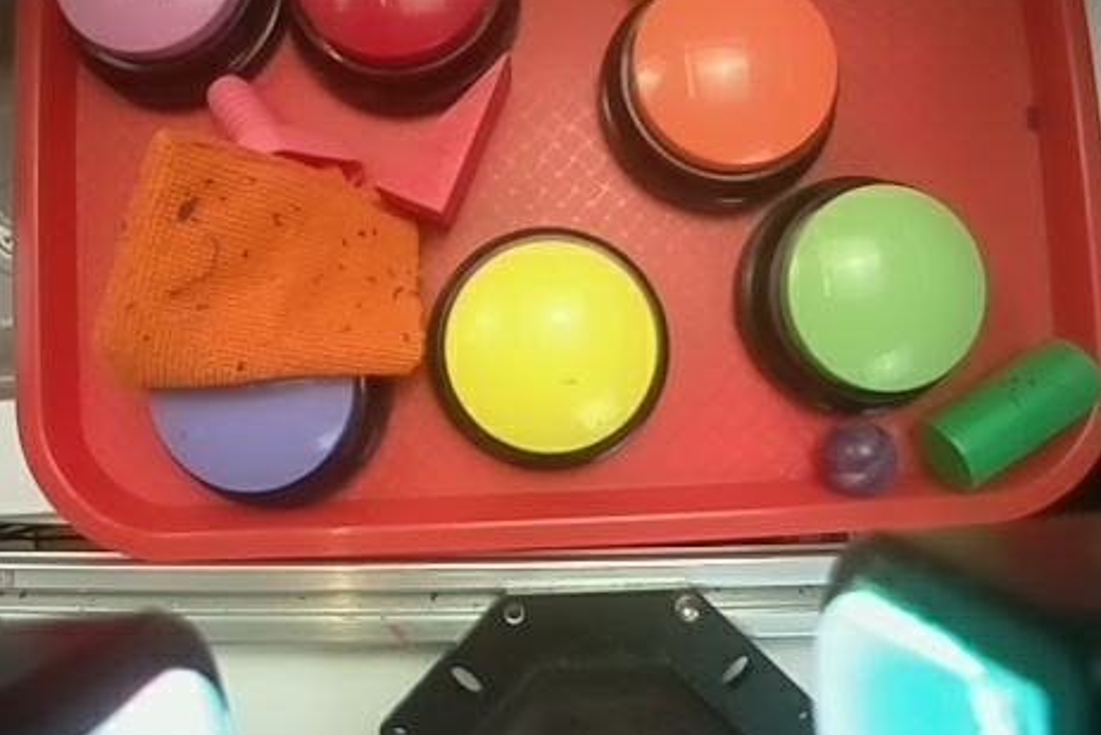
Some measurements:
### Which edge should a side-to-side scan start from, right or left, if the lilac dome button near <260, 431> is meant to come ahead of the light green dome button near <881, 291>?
Left

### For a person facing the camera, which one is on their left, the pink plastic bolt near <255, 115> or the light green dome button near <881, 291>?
The light green dome button

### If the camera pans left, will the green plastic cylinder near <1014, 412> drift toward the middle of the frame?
No

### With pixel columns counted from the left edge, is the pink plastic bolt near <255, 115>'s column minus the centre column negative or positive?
Negative

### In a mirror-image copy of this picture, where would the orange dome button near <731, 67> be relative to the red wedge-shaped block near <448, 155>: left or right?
Left

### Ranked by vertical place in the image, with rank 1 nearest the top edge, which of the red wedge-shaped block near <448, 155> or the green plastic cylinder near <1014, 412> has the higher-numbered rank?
The green plastic cylinder

